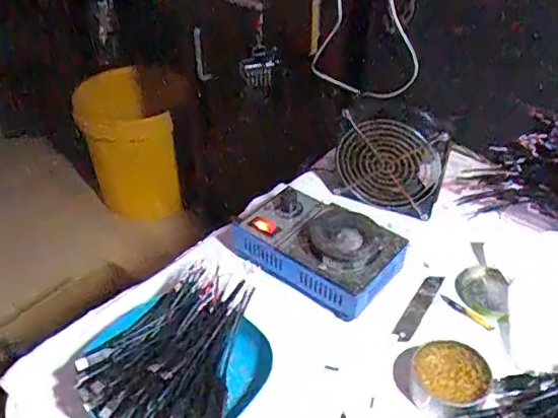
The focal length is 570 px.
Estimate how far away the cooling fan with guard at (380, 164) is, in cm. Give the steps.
Edge pixels: (315, 163), (435, 202)
True size ≈ 14.3 cm
Apparent size = √((435 - 315)² + (202 - 163)²) = 126 px
Depth = focal length · true size / apparent size = 570 · 14.3 / 126 = 64.7 cm
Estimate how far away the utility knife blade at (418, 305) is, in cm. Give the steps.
Edge pixels: (436, 276), (398, 341)
True size ≈ 7.3 cm
Apparent size = √((436 - 398)² + (341 - 276)²) = 75 px
Depth = focal length · true size / apparent size = 570 · 7.3 / 75 = 55.5 cm
